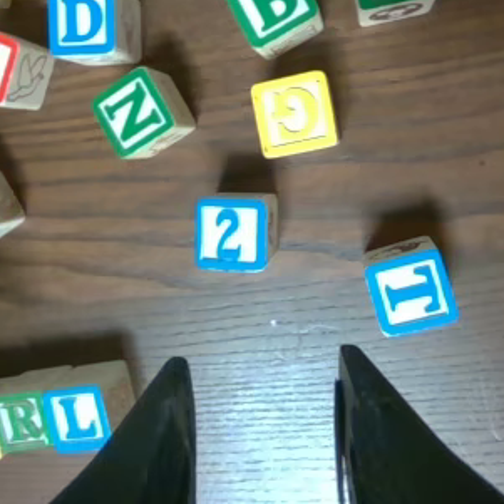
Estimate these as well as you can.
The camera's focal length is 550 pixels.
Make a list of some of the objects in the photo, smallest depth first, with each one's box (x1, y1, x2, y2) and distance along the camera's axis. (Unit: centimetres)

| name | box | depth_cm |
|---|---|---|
| blue letter block | [365, 239, 459, 337] | 21.1 |
| yellow letter block | [251, 70, 338, 159] | 21.4 |
| green letter block | [94, 67, 196, 159] | 22.7 |
| blue letter block | [44, 385, 111, 454] | 24.7 |

